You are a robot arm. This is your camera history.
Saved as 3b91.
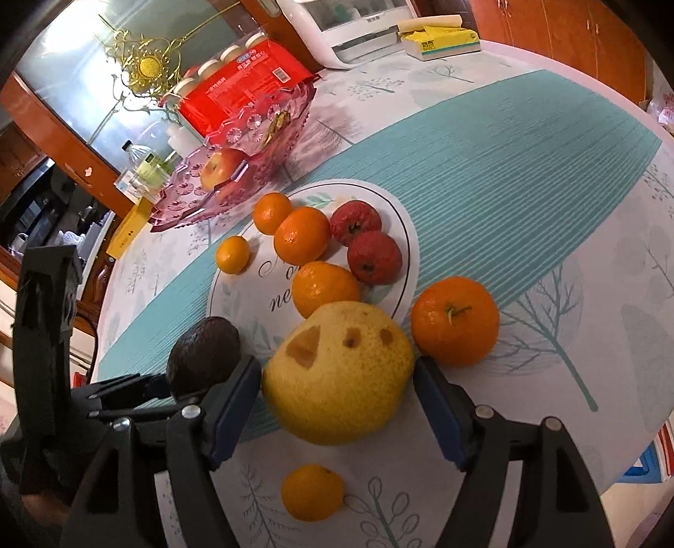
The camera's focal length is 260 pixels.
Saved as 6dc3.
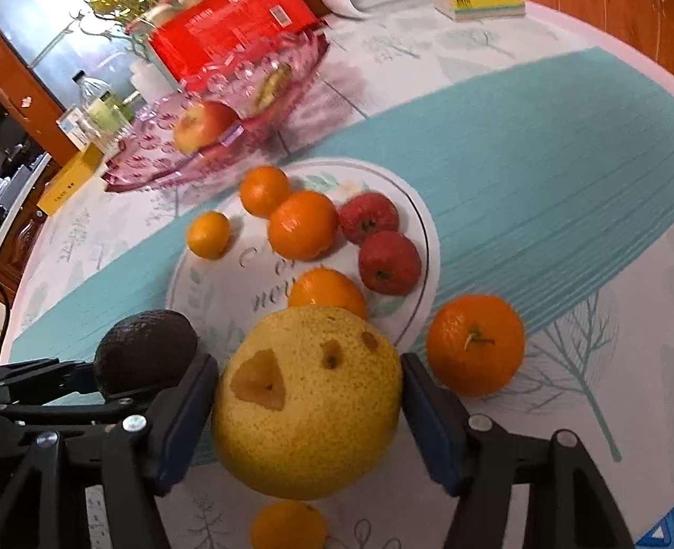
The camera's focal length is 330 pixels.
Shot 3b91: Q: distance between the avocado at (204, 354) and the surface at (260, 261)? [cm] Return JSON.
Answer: {"estimate_cm": 10.8}
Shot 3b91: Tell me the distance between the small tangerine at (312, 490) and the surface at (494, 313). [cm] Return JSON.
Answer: {"estimate_cm": 12.3}
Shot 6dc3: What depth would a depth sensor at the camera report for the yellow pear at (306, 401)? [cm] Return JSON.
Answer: {"estimate_cm": 8.7}
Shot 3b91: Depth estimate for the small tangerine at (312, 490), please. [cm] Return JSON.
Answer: {"estimate_cm": 9.4}
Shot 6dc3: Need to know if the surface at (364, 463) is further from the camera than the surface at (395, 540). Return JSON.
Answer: {"estimate": false}
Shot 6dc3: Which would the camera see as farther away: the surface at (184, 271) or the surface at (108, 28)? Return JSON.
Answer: {"estimate": "surface at (108, 28)"}
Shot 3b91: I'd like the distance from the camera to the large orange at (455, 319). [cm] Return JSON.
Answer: {"estimate_cm": 10.3}
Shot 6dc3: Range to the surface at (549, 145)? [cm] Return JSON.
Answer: {"estimate_cm": 19.5}
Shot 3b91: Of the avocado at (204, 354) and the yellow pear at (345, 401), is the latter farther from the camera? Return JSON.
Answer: {"estimate": false}
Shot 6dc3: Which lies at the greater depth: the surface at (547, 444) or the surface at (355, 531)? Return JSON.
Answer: {"estimate": "surface at (355, 531)"}
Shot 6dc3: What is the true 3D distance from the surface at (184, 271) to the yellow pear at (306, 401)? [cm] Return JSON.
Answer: {"estimate_cm": 20.0}
